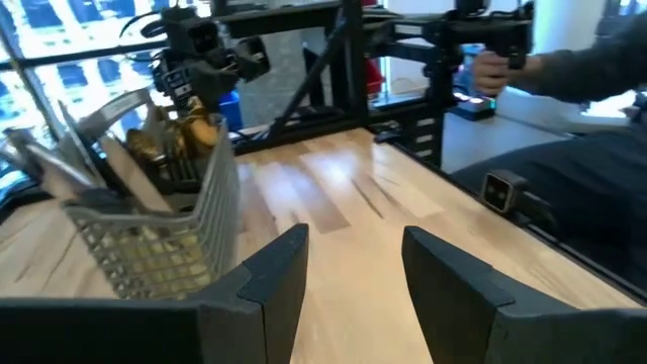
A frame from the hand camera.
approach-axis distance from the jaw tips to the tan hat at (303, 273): No tan hat visible
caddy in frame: True
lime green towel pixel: No lime green towel in view
